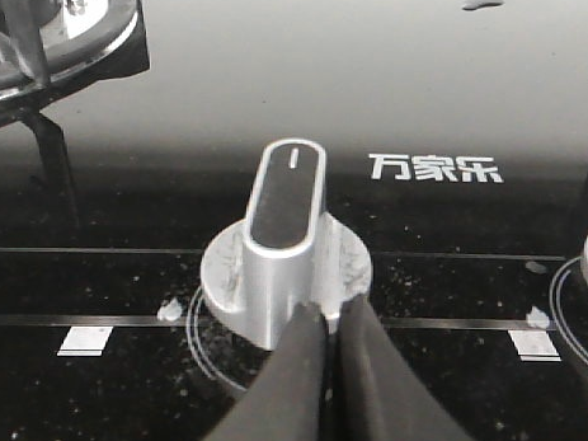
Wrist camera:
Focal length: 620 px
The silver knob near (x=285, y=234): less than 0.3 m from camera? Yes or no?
Yes

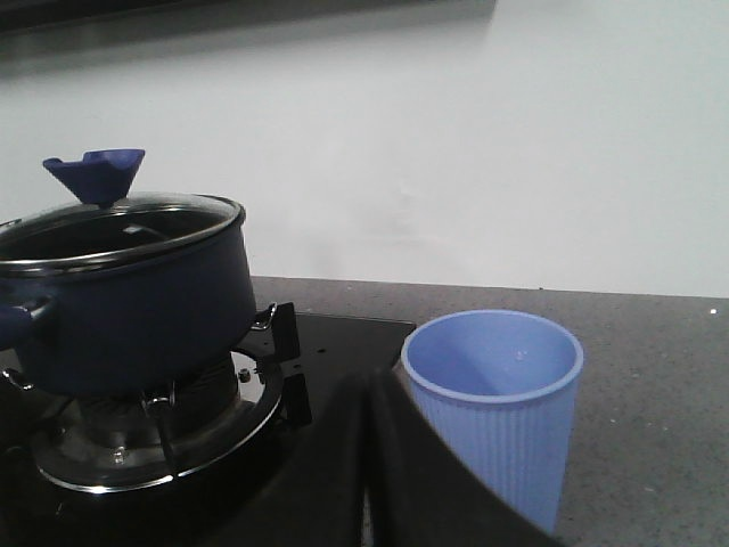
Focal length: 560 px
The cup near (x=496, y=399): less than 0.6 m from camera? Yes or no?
Yes

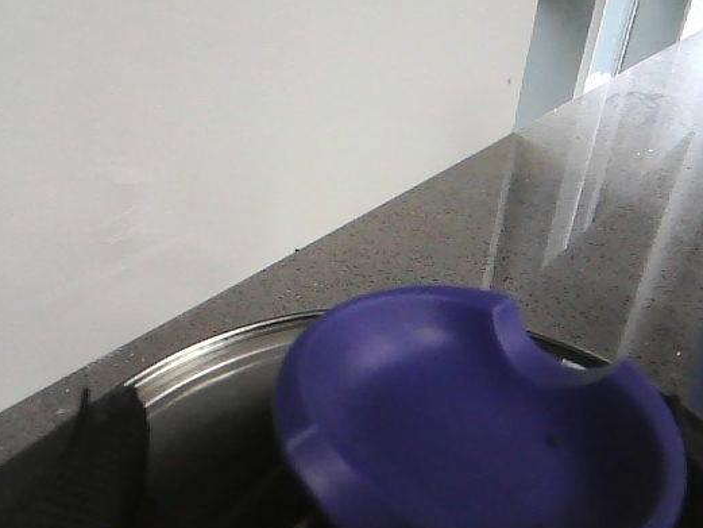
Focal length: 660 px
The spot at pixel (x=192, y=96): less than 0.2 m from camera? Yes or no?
No

